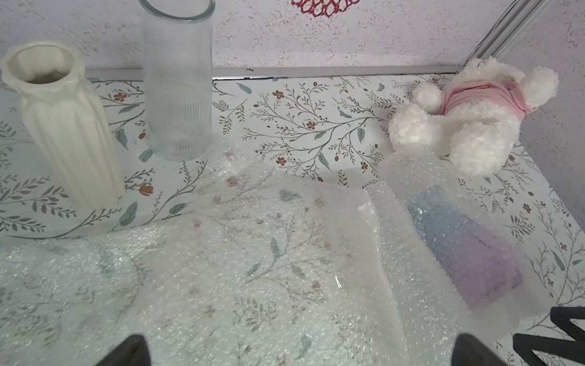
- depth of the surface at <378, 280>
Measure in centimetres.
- Around 41.6 centimetres.
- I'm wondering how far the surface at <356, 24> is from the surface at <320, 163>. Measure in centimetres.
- Somewhere around 26.9 centimetres.
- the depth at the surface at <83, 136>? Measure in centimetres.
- Roughly 27.4 centimetres.
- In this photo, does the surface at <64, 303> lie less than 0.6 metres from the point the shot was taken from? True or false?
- True
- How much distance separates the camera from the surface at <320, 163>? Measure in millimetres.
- Maybe 483 millimetres.
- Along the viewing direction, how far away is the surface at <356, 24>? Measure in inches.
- That's 22.4 inches.
